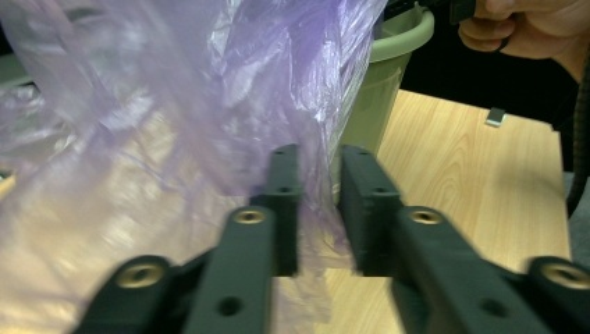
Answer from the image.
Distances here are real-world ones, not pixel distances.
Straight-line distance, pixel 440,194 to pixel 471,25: 189 mm.
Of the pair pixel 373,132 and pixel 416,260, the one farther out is pixel 373,132.
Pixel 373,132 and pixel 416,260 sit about 190 mm from each other.
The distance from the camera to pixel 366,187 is 80 mm.
